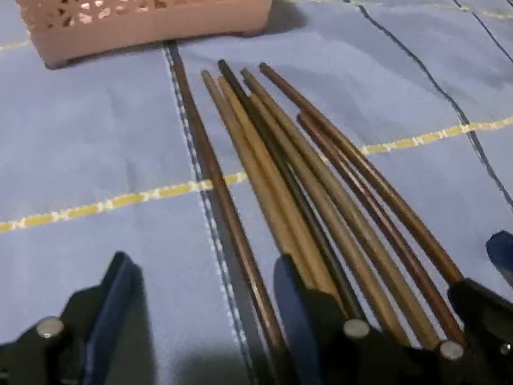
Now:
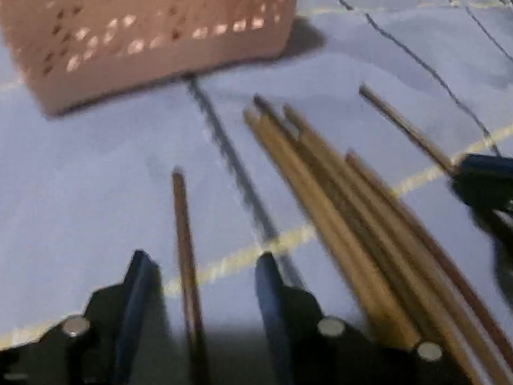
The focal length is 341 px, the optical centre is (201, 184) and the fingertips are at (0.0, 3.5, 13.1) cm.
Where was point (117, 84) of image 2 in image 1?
[109, 44]
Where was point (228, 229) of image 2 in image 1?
[173, 164]
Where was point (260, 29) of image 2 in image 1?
[236, 4]
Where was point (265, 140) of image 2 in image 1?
[215, 96]
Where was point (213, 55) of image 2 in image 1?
[193, 25]
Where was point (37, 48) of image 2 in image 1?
[41, 8]
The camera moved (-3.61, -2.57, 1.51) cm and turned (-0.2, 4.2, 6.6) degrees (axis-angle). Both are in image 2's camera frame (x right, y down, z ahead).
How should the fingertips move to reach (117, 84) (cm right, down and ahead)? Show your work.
Match in image 1: (109, 44)
Lens distortion: too large to triangulate
Depth ≈ 17.1 cm
Right of the camera ≈ -4.5 cm
Down from the camera ≈ -5.3 cm
Offset = (right, down, depth) − fingertips = (-4.5, -5.3, 17.1) − (0.0, 3.5, 13.1) = (-4.5, -8.8, 4.0) cm
If I closed now, would that point be between the fingertips? no
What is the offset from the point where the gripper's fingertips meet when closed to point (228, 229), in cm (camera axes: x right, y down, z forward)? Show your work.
Match in image 1: (173, 164)
Lens distortion: small
Corrected for the turn = (173, 164) rotated by (0.2, -4.2, -6.6) degrees = (145, 167)
Parallax in x = 145 − 228 = -83 px
Pixels from centre = 145 − 201 = -56 px
Depth = (focal length × move right − pixels from centre × move ahead) / parallax = (341 × (-3.61) − (-56) × 1.51) / (-83) = (-1231.01 − (-84.56)) / (-83) = -1146.45 / (-83) = 13.8 cm
Right of the camera = (x − centre x) × depth / focal length = (228 − 201) × 13.8 / 341 = 1.1 cm
Down from the camera = (y − centre y) × depth / focal length = (229 − 184) × 13.8 / 341 = 1.8 cm
Offset = (right, down, depth) − fingertips = (1.1, 1.8, 13.8) − (0.0, 3.5, 13.1) = (1.1, -1.7, 0.7) cm
If I closed now, would that point be between the fingertips? maybe
